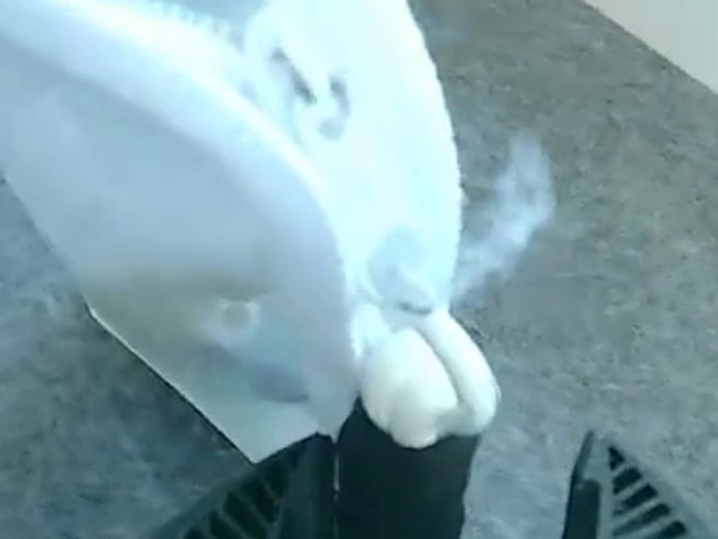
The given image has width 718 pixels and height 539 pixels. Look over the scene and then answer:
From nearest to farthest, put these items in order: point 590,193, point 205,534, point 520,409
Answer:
point 205,534
point 520,409
point 590,193

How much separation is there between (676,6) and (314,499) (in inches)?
16.70

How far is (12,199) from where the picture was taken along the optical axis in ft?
1.030

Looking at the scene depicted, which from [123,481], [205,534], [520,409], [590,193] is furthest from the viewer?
[590,193]

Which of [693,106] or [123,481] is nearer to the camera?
[123,481]

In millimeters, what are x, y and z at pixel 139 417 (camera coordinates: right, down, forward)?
(-66, 45, 267)

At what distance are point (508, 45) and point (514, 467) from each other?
0.244m

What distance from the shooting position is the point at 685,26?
0.465 meters

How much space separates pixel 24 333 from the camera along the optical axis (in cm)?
27.9

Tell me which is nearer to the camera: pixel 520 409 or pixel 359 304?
pixel 359 304

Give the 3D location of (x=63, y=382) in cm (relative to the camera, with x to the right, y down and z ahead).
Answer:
(-9.0, 3.4, 27.1)

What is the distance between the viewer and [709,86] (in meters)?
0.467

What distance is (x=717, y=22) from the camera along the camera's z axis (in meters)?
0.452

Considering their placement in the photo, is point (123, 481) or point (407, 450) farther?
point (123, 481)

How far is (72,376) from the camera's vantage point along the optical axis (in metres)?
0.273

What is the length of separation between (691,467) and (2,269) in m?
0.240

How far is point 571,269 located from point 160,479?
180mm

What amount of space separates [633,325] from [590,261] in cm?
3.4

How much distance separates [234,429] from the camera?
0.267m

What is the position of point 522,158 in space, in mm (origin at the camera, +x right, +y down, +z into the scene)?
(73, -49, 387)

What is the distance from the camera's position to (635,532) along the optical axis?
0.104 meters

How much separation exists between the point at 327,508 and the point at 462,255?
0.741 feet

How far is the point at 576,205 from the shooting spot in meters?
0.374
